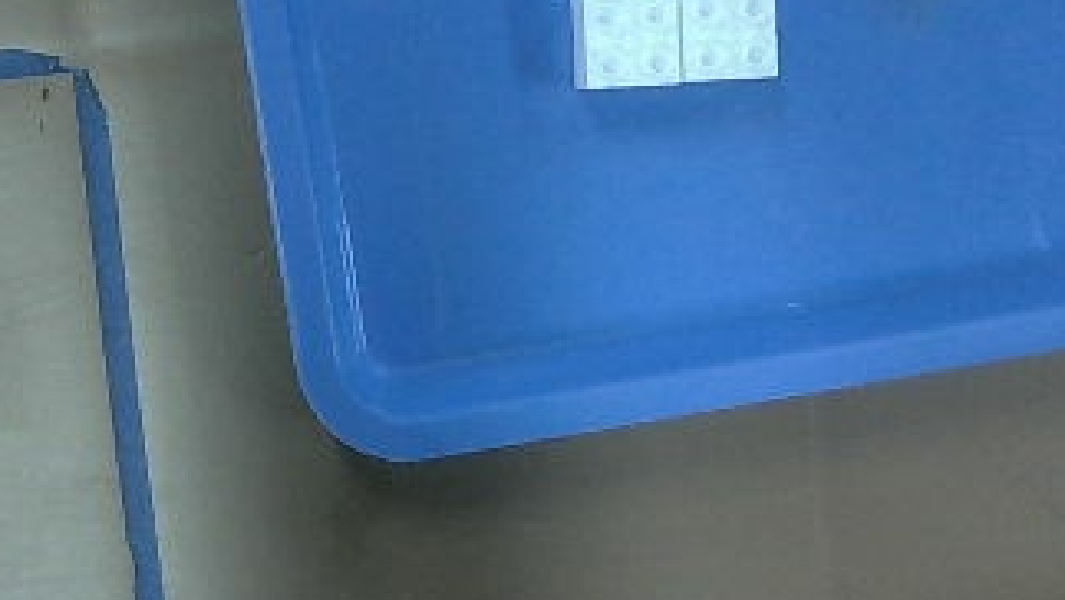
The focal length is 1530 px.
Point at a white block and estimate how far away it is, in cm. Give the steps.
Position in the image: (628, 37)
Edge pixels: (576, 42), (682, 36)
Apparent size = sqrt((682 - 576)**2 + (42 - 36)**2) = 106 px
Real size ~ 3.6 cm
Depth = focal length * real size / apparent size = 1530 * 3.6 / 106 = 52.0 cm
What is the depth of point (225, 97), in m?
0.524
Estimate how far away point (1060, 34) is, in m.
0.542
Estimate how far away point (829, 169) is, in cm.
53.8
